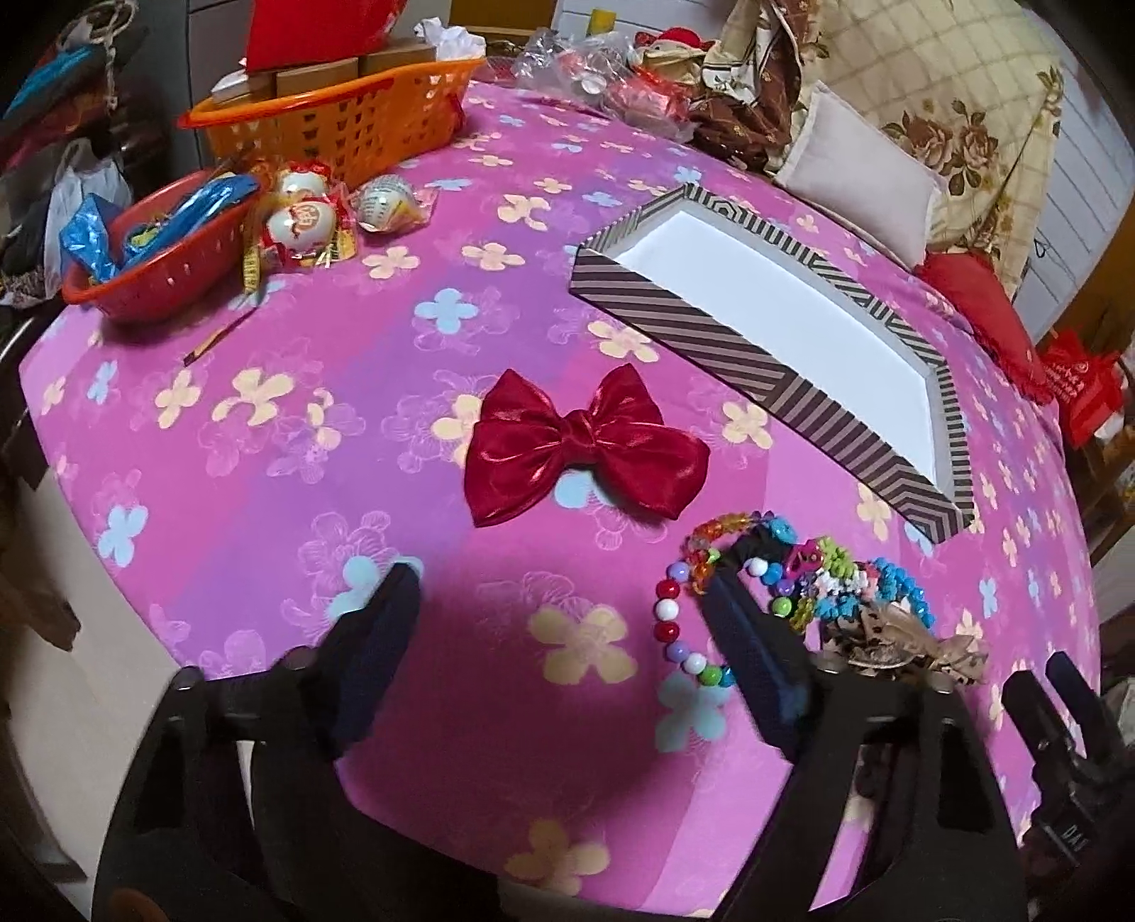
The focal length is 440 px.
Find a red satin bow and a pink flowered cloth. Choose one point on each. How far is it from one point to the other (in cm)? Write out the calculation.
Red satin bow: pixel (586, 447), depth ≈ 19.1 cm
Pink flowered cloth: pixel (299, 440), depth ≈ 18.4 cm
Offset in the image plane ≈ 13.8 cm
Depth offset = 19.1 − 18.4 = 0.7 cm
Straight-line distance = √(offset in the image plane² + depth offset²) = √(13.8² + 0.7²) = 13.8 cm
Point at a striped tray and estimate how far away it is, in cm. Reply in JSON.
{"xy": [774, 384], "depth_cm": 23.4}
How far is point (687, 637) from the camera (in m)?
0.170
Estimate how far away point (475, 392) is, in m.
0.218
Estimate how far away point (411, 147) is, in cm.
36.2
